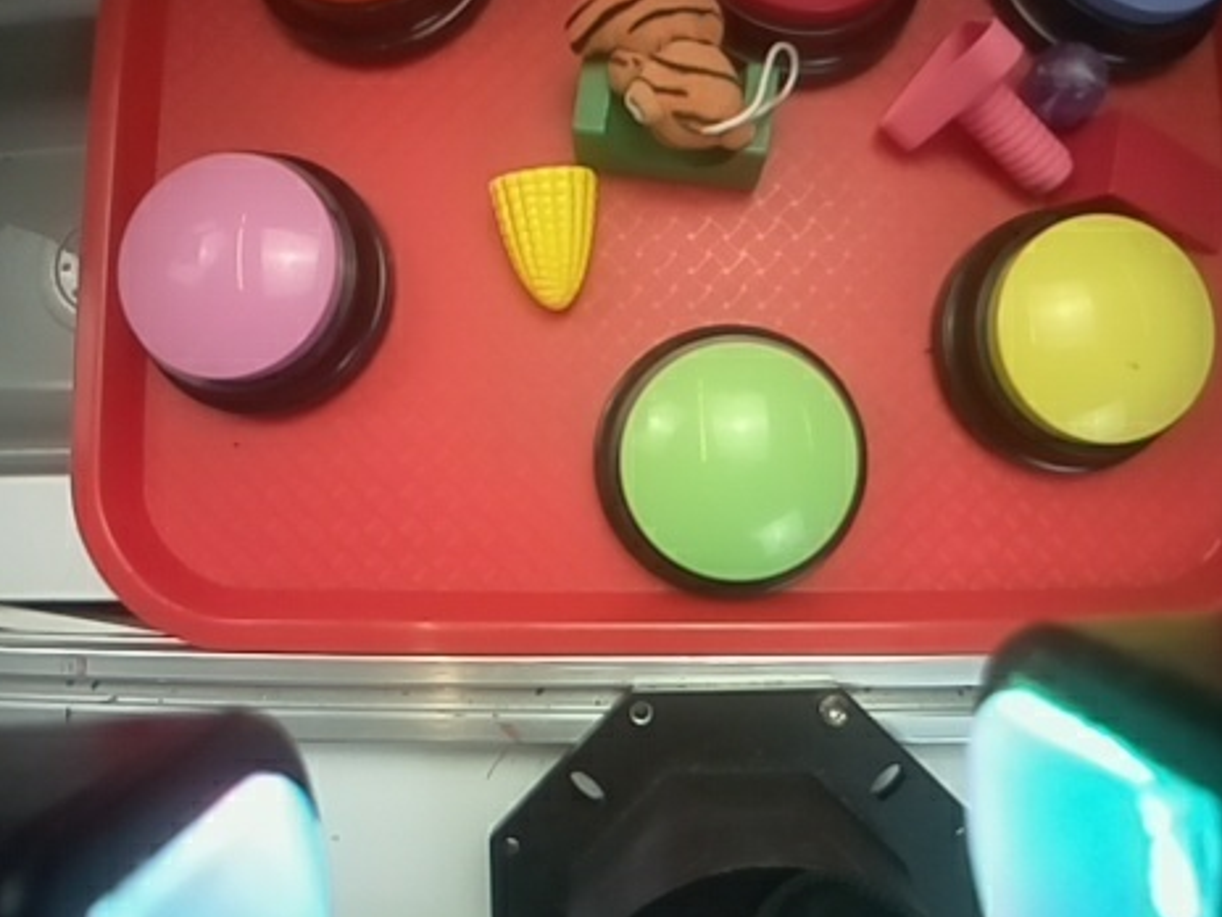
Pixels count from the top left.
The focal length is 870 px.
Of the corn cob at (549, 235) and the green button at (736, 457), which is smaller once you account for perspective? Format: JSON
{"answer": "corn cob"}
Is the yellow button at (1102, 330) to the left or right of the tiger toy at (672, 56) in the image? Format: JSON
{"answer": "right"}
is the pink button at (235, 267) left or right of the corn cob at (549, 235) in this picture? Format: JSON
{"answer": "left"}
